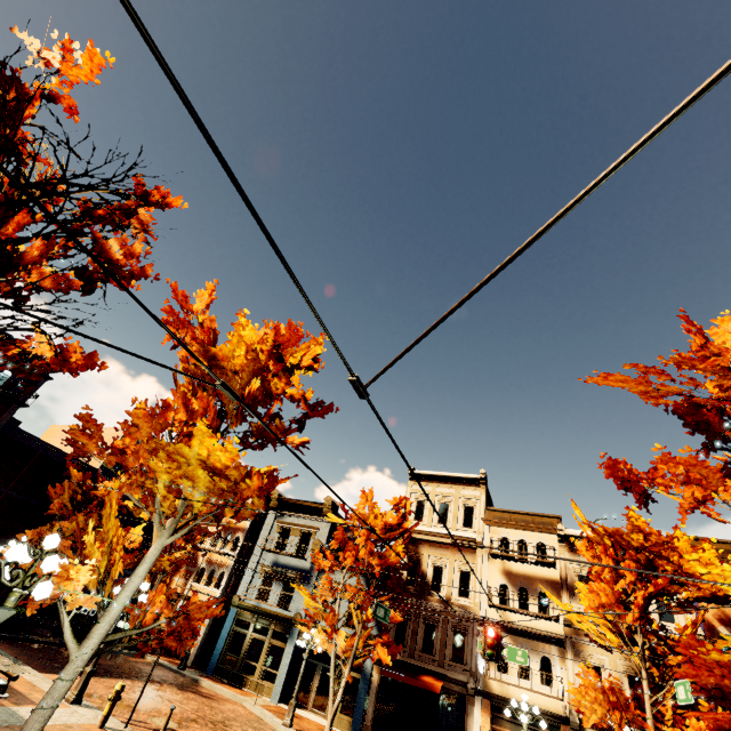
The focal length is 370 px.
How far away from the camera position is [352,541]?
20656mm

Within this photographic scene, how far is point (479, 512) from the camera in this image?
23078mm

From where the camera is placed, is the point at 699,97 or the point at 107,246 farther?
the point at 107,246

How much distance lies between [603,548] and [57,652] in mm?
25046

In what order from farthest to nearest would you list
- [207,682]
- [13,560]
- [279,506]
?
[279,506] > [207,682] > [13,560]

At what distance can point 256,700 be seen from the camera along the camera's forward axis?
18.5 meters

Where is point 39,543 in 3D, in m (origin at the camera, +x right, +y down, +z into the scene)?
(-16.90, 9.20, 18.94)

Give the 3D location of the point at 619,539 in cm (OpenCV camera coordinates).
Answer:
(987, 676, 1420)

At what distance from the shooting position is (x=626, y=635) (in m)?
15.6

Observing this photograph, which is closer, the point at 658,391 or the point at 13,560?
the point at 13,560

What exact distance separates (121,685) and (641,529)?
1769cm

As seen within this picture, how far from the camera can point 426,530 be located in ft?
76.4

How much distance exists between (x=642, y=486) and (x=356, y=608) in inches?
622

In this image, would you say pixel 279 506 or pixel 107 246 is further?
pixel 279 506

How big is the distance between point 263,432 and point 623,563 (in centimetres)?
1440

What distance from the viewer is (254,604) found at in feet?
79.3

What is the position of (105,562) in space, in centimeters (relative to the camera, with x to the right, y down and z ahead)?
(-530, 402, 745)

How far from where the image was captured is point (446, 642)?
19.5 metres

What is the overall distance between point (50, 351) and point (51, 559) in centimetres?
339

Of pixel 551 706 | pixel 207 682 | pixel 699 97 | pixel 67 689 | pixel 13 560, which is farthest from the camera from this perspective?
pixel 207 682

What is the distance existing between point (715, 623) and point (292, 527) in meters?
23.6

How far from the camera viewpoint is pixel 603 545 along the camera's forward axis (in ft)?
48.6

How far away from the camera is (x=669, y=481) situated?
5879 mm
